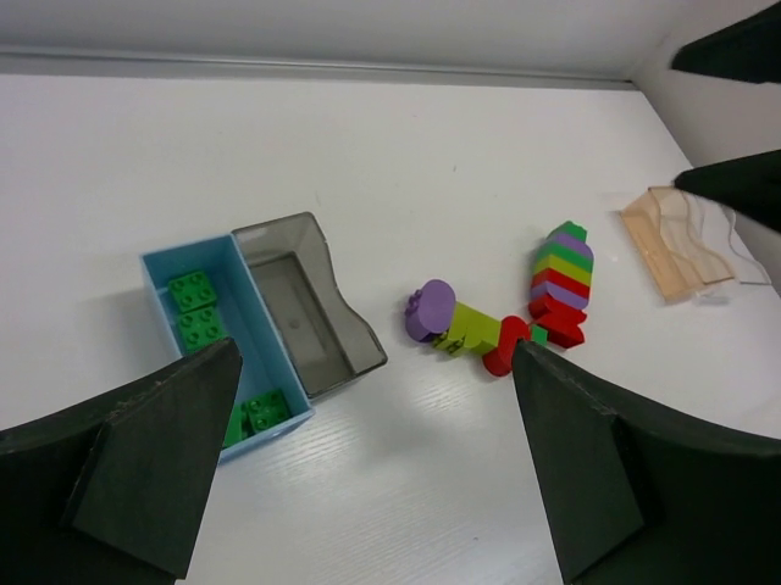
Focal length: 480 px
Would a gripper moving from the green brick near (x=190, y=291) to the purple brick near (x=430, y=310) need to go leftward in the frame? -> No
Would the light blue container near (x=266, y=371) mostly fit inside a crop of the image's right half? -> No
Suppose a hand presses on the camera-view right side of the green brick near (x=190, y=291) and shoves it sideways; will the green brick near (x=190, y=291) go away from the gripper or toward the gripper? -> Away from the gripper
